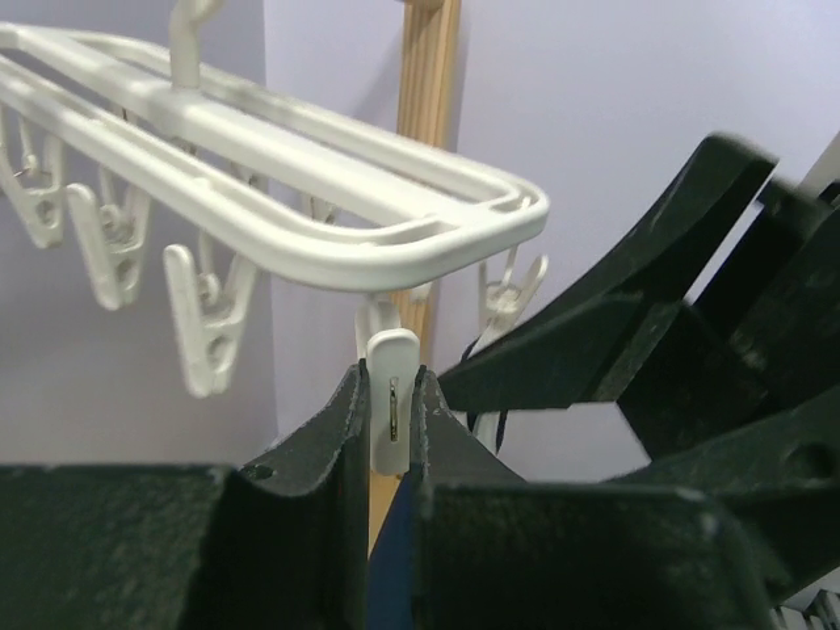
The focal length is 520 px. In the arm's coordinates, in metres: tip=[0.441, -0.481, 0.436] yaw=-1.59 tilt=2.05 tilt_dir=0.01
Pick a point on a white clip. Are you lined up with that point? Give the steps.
White clip: pixel (391, 352)
Spot straight below the gripper: (397, 379)
Gap right in the image ≈ -0.002 m
Gap up in the image ≈ -0.013 m, after correcting for the viewing angle (in raw pixels, the point is above the landing spot)
Image right, in the arm's axes = (cos(yaw), sin(yaw)) = (cos(-1.59), sin(-1.59)) = (-0.019, -1.000)
Image up, in the arm's axes = (-sin(yaw), cos(yaw)) = (1.000, -0.019)
Move = gap right × image right + gap up × image up = -0.002 × (-0.019, -1.000) + (-0.013) × (1.000, -0.019) = (-0.013, 0.002) m
Goal = tip + move = (0.441, -0.481) + (-0.013, 0.002) = (0.428, -0.479) m
Distance to move = √((-0.013)² + 0.002²) = 0.013 m
Lined up (within 0.02 m)? 0.013 < 0.02, so yes
